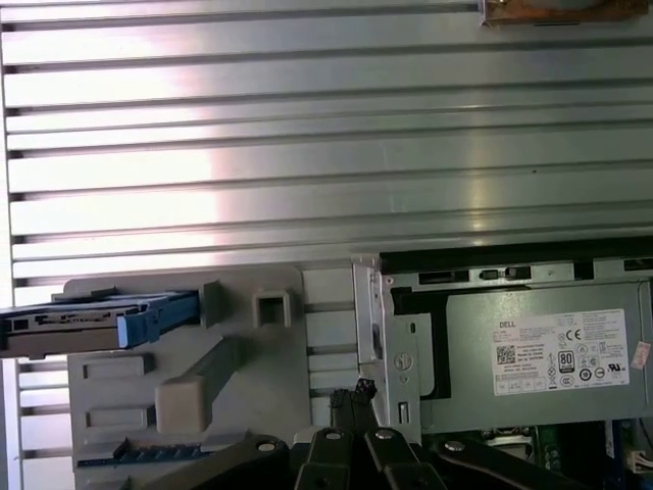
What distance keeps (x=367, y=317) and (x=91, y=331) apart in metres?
0.220

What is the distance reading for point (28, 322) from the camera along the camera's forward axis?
21.8 cm

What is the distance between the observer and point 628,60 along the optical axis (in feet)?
1.264

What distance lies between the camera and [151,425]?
0.363 meters

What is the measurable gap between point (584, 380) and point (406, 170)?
0.226 m

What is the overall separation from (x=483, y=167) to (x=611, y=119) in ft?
0.444

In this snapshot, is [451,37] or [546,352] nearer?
[546,352]

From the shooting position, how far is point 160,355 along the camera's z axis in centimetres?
36.3

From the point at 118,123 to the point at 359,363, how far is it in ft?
1.037

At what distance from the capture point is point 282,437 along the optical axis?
0.367m

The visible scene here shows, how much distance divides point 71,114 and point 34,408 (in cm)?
27.5

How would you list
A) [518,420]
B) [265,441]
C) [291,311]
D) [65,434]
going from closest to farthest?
[265,441] → [518,420] → [291,311] → [65,434]

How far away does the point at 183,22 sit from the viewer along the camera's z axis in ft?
1.230

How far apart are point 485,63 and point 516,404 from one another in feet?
1.022

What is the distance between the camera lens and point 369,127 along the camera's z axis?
379 millimetres

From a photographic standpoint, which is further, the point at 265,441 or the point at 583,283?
the point at 583,283

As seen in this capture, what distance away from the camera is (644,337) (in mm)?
222

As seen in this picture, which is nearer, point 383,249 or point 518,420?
point 518,420

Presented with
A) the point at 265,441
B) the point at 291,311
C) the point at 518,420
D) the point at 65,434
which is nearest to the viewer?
the point at 265,441

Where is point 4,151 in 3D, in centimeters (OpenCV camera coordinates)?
(-30.0, -9.1, 37.1)

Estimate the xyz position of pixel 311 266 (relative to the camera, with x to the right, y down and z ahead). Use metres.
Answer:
(-0.014, 0.016, 0.376)

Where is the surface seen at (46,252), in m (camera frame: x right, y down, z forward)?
(-0.261, 0.003, 0.371)

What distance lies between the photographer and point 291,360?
36.9 cm
